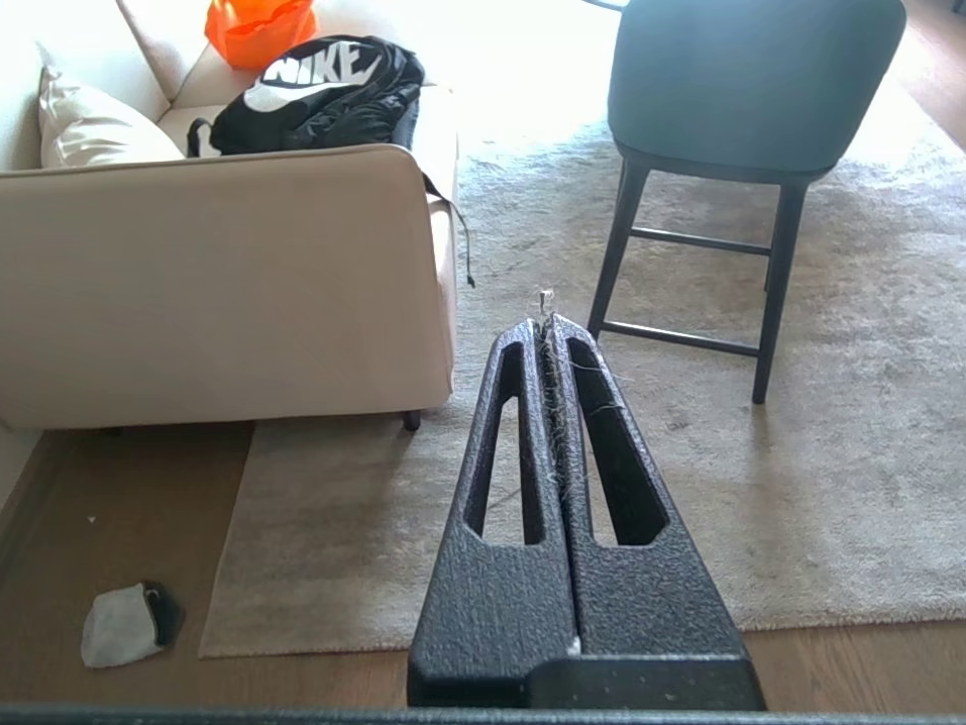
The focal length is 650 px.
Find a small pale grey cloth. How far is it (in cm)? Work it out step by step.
Position in the image: (119, 626)
Edges: (119, 588), (139, 660)
Size in the image = √((139 - 119)² + (660 - 588)²) = 75 px
True size ≈ 12.5 cm
Distance = focal length × true size / size in the image = 650 × 12.5 / 75 = 108.3 cm
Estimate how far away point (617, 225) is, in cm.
119.6
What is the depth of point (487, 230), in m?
1.784
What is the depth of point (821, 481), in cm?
123.1
